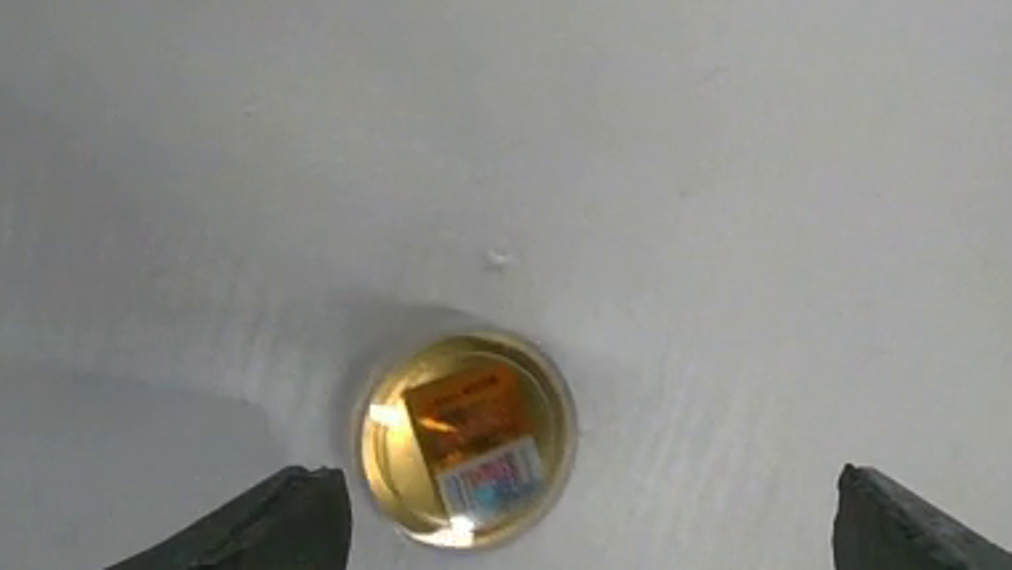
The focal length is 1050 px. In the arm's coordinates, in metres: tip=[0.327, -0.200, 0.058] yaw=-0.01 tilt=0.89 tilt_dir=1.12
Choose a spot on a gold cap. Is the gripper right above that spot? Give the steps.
Gold cap: pixel (464, 438)
Going straight down, the gripper lands at: (502, 453)
Error right in the picture ≈ -0.006 m
Error up in the picture ≈ 0.003 m
Picture right, in the arm's axes = (cos(yaw), sin(yaw)) = (cos(-0.01), sin(-0.01)) = (1.000, -0.010)
Picture up, in the arm's axes = (-sin(yaw), cos(yaw)) = (0.010, 1.000)
Move = error right * picture right + error up * picture up = -0.006 * (1.000, -0.010) + 0.003 * (0.010, 1.000) = (-0.006, 0.003) m
Target = tip + move = (0.327, -0.200) + (-0.006, 0.003) = (0.321, -0.197) m
Distance to move = sqrt((-0.006)^2 + 0.003^2) = 0.007 m
Lined up (within 0.02 m)? 0.007 < 0.02, so yes
